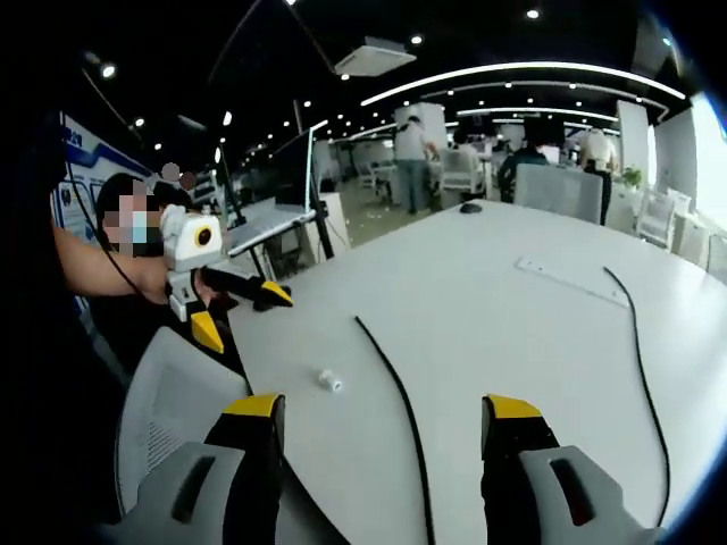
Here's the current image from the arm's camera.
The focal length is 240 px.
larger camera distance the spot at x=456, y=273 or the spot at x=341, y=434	the spot at x=456, y=273
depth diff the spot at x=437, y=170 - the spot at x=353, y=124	-4.2ft
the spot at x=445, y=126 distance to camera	14.2ft
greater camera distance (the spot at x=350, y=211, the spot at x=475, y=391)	the spot at x=350, y=211
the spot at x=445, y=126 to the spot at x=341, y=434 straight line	18.7ft
